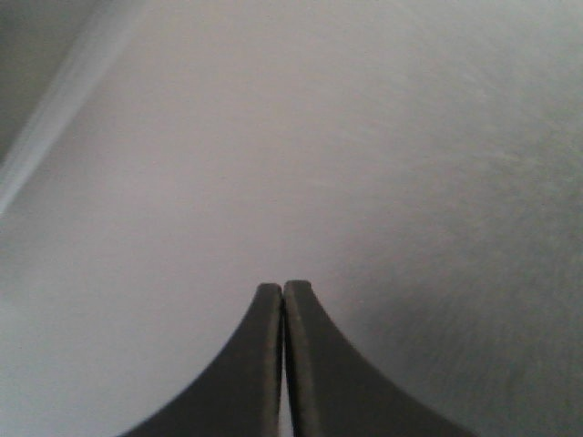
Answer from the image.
Hey, which is nearer the camera, point 337,375 or point 387,20?
Answer: point 337,375
If I'm looking through this camera, how far away is point 488,382? Use mm.
Answer: 172 mm
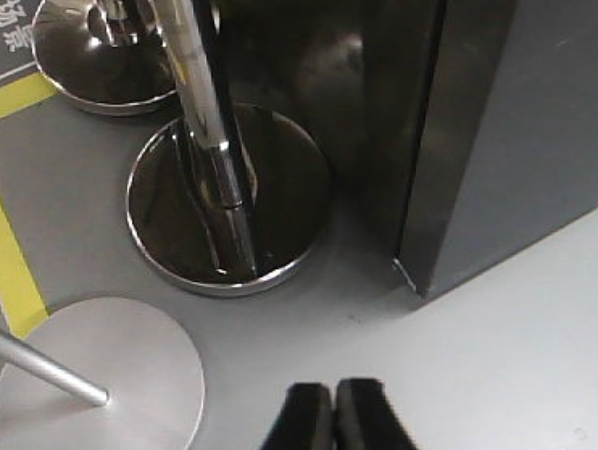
Hey, which is nearer the camera, point 65,18 or point 337,89?
Answer: point 337,89
If I'm looking through this camera, how far away is point 239,268? Use mm.
Answer: 1122 mm
